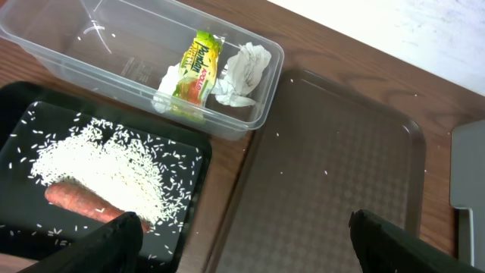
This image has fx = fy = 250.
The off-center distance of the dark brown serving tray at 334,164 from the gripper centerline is 0.149 metres right.
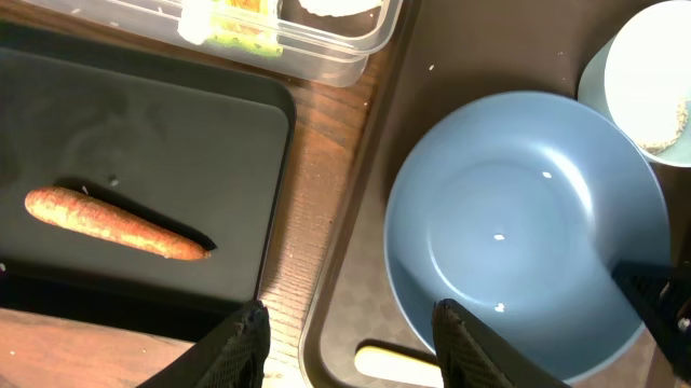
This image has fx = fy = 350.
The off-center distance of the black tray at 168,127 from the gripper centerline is 0.141 metres left.
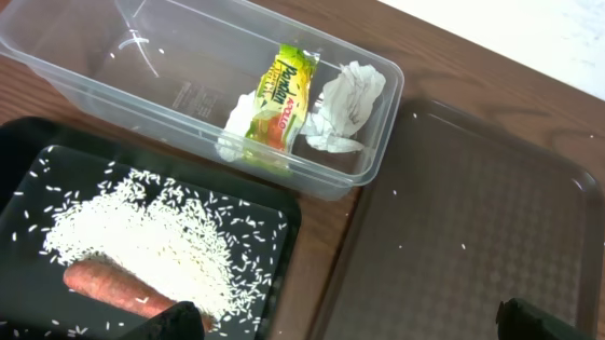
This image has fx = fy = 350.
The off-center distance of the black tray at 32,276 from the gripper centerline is 0.277 metres left.
